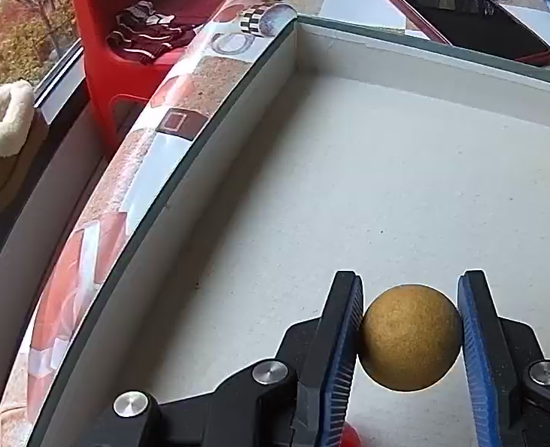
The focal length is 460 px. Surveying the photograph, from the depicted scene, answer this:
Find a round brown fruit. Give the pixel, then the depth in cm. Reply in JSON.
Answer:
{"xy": [410, 338], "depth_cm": 10.0}

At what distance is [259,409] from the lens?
0.078 meters

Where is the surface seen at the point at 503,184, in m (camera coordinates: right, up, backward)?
(0.110, 0.018, -0.205)

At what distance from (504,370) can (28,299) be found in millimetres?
910

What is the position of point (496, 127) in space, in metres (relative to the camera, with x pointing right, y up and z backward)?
(0.120, 0.052, -0.229)

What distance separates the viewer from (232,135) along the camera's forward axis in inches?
8.62

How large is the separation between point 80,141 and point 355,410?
0.914 meters

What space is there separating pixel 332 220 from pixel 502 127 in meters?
0.114

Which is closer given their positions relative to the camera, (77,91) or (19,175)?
(19,175)

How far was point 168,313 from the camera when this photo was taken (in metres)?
0.182

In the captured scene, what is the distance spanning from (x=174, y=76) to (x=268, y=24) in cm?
7.8

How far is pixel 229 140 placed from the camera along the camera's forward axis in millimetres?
218

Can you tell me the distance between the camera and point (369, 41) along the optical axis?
24.0 cm

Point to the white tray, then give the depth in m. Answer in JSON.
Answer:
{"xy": [451, 69], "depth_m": 0.231}

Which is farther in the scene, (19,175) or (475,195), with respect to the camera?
(19,175)

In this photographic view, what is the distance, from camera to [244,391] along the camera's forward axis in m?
0.082

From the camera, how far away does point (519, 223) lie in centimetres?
19.2

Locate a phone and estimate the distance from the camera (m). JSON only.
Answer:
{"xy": [459, 10], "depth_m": 0.295}

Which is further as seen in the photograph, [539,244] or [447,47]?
[447,47]

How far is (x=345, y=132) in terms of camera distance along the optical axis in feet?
0.770
